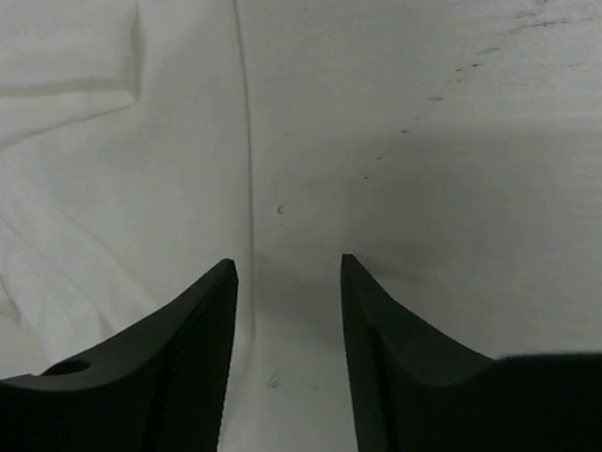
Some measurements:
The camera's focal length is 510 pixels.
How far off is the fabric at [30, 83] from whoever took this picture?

about 7.6 inches

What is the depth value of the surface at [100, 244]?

about 7.8 inches

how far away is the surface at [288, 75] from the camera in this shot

about 5.8 inches

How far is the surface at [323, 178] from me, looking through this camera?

about 5.9 inches

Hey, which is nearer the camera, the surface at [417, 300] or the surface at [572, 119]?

the surface at [572, 119]

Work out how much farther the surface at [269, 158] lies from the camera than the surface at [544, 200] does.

about 1.2 inches

